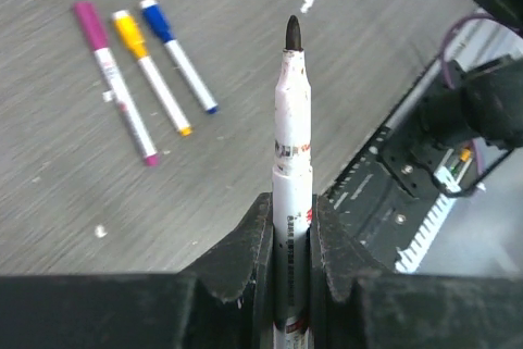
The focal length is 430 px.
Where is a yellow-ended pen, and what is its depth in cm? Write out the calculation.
Pixel: (128, 30)
Edge pixels: (118, 11), (184, 135)
Span in the image = sqrt((184 - 118)**2 + (135 - 11)**2) = 140 px
Real span ~ 11.2 cm
Depth = focal length * real span / span in the image = 430 * 11.2 / 140 = 34.4 cm
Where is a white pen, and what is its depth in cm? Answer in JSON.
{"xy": [293, 179], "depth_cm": 10.3}
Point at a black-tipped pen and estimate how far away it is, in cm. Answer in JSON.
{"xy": [293, 38], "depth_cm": 9.5}
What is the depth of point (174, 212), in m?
0.344
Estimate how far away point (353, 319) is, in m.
0.045
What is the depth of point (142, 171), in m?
0.337
